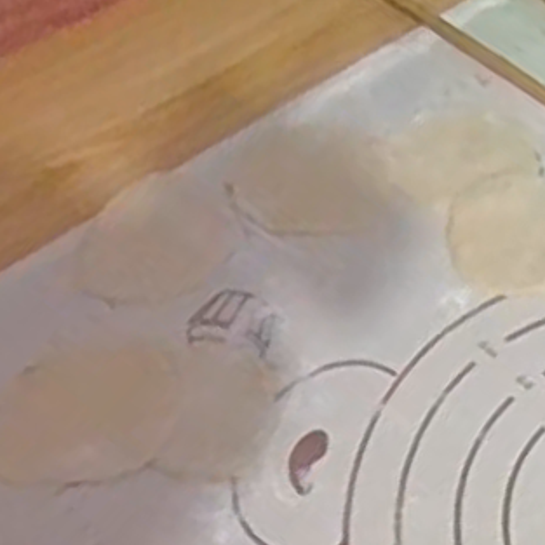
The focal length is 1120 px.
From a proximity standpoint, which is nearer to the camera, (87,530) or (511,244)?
(87,530)

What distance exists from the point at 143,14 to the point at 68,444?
0.804ft

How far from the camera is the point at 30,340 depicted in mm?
466

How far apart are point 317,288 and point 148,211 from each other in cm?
8.8

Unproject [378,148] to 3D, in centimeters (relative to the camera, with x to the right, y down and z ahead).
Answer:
(4.8, -5.6, 50.6)

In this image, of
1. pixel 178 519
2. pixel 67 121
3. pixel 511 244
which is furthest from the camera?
pixel 67 121

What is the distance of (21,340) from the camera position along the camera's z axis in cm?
46.7

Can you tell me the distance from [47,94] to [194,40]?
0.246 feet

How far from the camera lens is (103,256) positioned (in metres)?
0.490

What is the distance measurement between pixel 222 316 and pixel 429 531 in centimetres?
12.8

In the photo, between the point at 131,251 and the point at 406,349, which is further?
the point at 131,251

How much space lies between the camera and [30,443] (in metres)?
0.439

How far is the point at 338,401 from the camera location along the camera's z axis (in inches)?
16.97

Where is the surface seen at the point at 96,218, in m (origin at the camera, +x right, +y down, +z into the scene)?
(-0.077, -0.023, 0.507)

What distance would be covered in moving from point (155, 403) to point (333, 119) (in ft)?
0.541

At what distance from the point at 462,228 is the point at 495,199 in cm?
2.3

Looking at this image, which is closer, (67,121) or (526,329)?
(526,329)

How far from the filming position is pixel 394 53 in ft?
1.787

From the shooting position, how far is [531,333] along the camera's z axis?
17.25 inches

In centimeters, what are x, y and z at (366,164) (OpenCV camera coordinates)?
(4.2, -4.8, 50.1)

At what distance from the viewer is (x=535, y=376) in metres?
0.427

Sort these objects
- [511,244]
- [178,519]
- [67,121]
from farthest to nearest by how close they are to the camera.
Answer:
[67,121], [511,244], [178,519]

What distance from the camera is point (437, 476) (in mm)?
406
